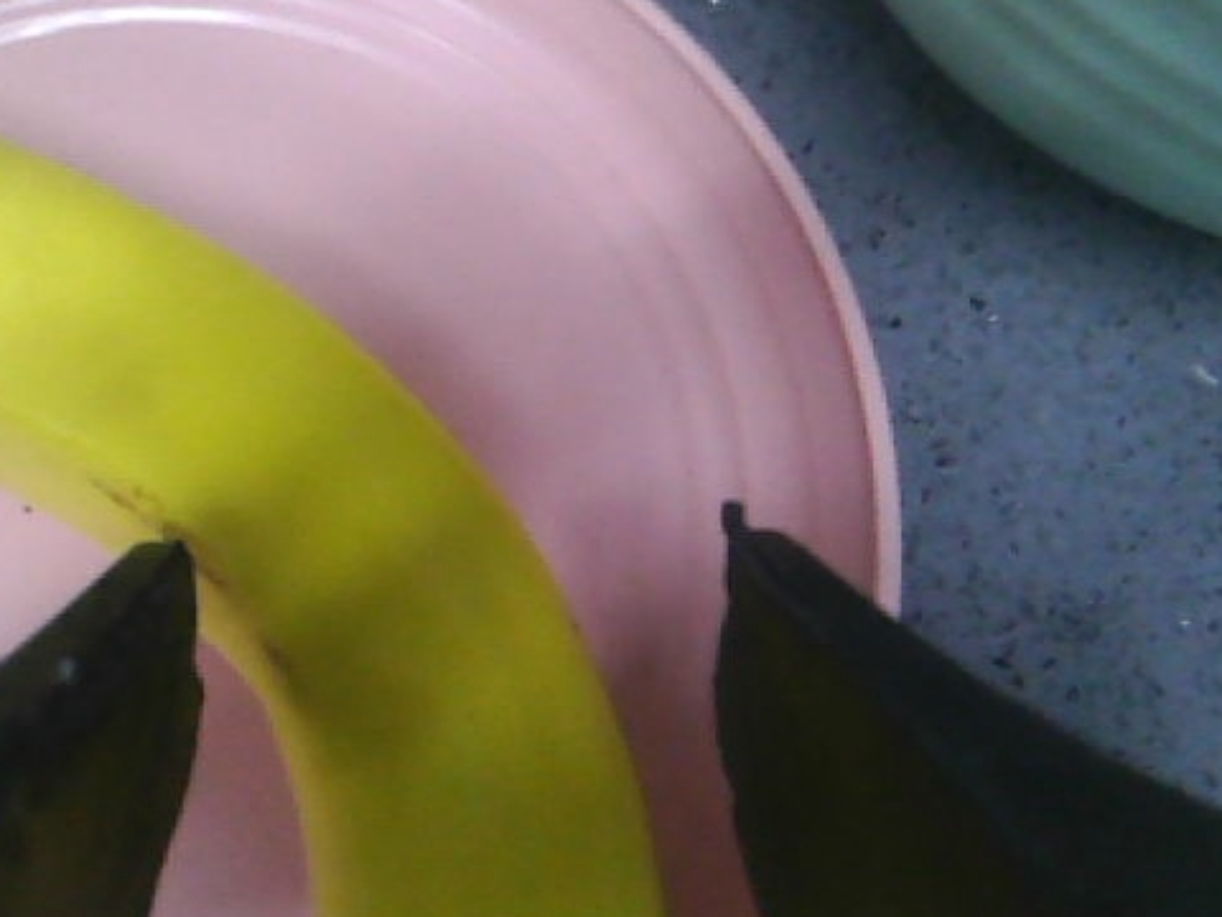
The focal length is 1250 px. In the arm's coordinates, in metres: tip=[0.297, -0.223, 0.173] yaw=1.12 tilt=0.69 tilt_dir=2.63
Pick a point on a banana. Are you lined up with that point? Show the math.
Banana: at (227, 508)
Spot straight below the gripper: (438, 694)
Offset right in the picture ~ -0.023 m
Offset up in the picture ~ 0.019 m
Picture right, in the arm's axes = (cos(yaw), sin(yaw)) = (cos(1.12), sin(1.12)) = (0.436, 0.900)
Picture up, in the arm's axes = (-sin(yaw), cos(yaw)) = (-0.900, 0.436)
Move = offset right * picture right + offset up * picture up = -0.023 * (0.436, 0.900) + 0.019 * (-0.900, 0.436) = (-0.027, -0.012) m
Target = tip + move = (0.297, -0.223) + (-0.027, -0.012) = (0.270, -0.235) m
Distance to move = sqrt((-0.027)**2 + (-0.012)**2) = 0.030 m
Lined up (within 0.02 m)? 0.030 >= 0.02, so no
